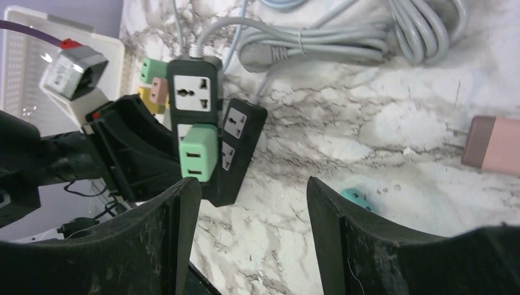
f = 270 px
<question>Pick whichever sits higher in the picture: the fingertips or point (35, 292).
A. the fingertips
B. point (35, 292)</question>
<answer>A. the fingertips</answer>
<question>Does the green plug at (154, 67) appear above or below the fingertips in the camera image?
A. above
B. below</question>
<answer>A. above</answer>
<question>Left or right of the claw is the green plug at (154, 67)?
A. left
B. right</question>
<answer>A. left</answer>
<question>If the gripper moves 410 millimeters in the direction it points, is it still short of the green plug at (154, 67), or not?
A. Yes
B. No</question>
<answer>B. No</answer>
